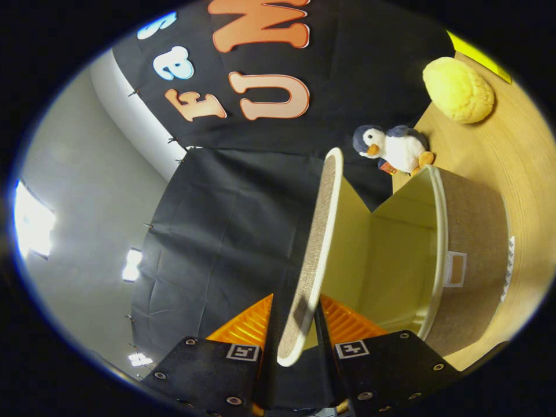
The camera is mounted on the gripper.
[request] For this image, is the camera closer to the point at 247,265 or not, when compared with the point at 229,171?
a: No
b: Yes
[reply] b
[request] Find the distance between the point at 142,179 and the camera.
a: 58.2in
b: 94.4in
[reply] b
[request] The point at 347,119 vs the point at 274,236: is the first one farther from the camera?
a: No
b: Yes
[reply] a
[request] the depth at the point at 180,325?
a: 20.9in
b: 43.8in
c: 30.3in
[reply] c
